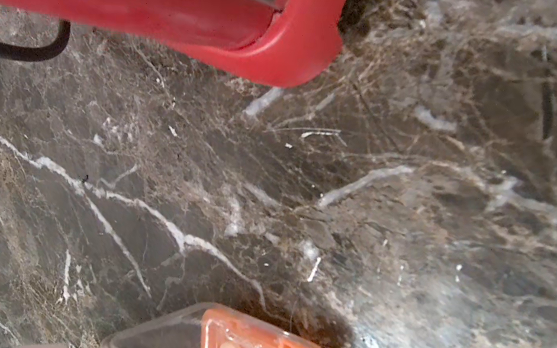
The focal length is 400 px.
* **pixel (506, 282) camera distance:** 145 mm
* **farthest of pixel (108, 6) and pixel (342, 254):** pixel (342, 254)
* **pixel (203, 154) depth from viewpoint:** 206 mm
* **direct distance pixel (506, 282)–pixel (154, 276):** 179 mm
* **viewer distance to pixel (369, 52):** 159 mm
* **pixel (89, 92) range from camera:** 250 mm
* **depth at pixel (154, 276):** 235 mm
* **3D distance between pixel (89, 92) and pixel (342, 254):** 189 mm
